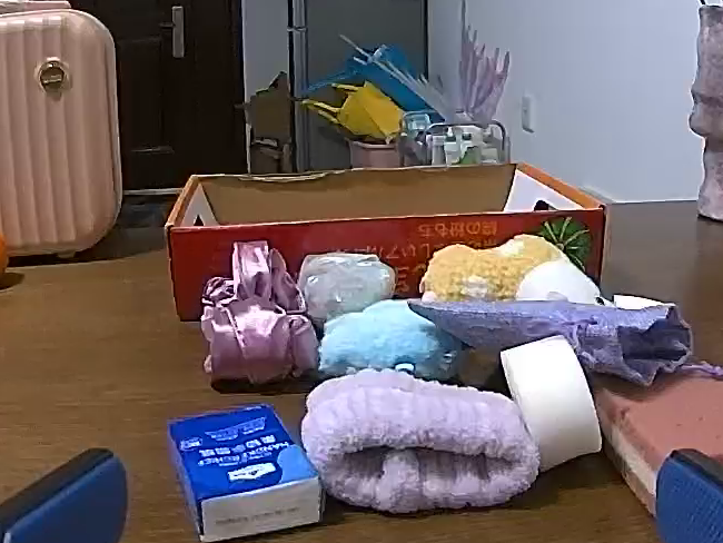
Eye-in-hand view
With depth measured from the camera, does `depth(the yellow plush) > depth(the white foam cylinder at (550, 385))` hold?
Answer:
Yes.
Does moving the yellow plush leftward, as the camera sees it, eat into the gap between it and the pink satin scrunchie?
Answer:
Yes.
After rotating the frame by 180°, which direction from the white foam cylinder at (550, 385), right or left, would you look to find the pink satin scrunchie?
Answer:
Right.
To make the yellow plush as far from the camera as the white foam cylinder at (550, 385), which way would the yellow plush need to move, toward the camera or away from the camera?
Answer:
Toward the camera.
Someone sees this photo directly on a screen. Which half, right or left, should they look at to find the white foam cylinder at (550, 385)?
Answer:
Right.
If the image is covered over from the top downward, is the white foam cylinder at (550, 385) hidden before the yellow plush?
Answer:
No.
